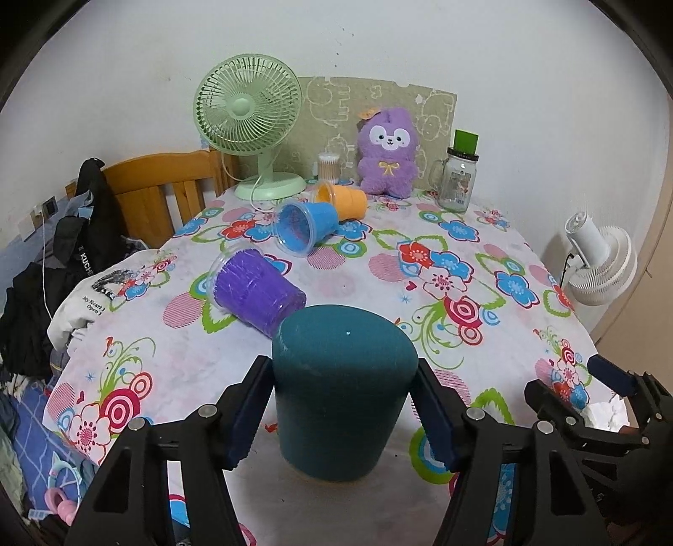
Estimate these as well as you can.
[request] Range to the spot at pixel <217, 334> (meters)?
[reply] 0.247 meters
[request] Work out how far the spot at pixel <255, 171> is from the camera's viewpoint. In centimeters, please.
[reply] 64.2 centimeters
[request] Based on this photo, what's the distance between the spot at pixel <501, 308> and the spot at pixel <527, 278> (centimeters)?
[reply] 12.4 centimeters
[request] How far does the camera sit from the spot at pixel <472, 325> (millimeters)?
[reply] 268 millimeters
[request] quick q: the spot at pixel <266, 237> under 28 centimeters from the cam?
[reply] No
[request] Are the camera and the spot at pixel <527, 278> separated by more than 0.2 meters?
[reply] Yes
